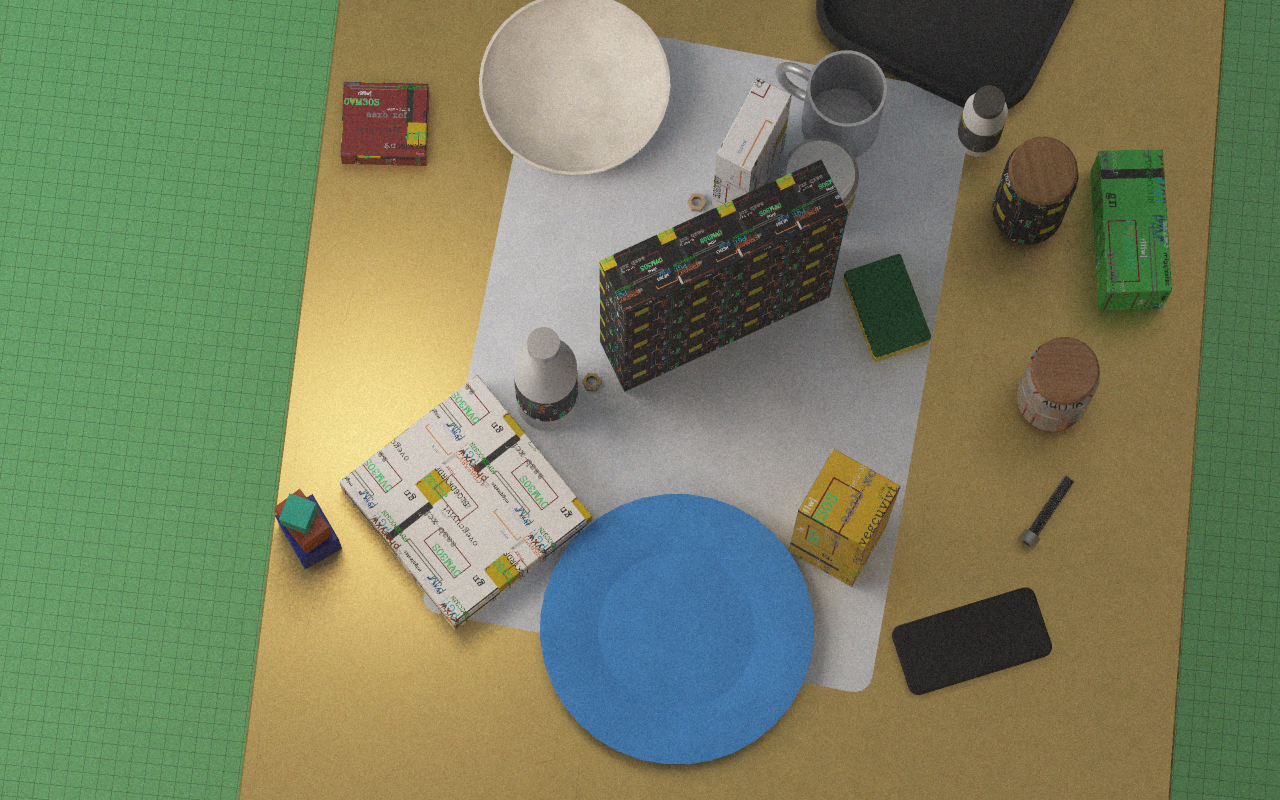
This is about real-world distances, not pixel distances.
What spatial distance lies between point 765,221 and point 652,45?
0.378 meters

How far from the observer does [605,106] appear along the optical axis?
3.805m

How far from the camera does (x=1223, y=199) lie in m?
4.516

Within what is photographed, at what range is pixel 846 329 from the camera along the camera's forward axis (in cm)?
375.9

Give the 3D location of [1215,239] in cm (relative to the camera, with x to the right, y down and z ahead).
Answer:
(67.4, -18.8, 450.5)

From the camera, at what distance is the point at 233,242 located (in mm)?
4494

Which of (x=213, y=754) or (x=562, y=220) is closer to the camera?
(x=562, y=220)

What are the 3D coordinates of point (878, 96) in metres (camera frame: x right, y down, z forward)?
(0.233, -0.296, 3.752)

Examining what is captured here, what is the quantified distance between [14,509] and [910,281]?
1.216 metres

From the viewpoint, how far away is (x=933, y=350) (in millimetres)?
3755

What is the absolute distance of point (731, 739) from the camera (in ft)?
11.977

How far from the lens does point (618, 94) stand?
3.807 meters

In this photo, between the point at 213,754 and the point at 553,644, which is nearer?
the point at 553,644

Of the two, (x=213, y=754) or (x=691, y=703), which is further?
(x=213, y=754)

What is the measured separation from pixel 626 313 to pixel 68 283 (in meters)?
1.224

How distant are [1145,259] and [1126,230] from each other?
0.111 feet

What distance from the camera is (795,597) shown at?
368.3cm
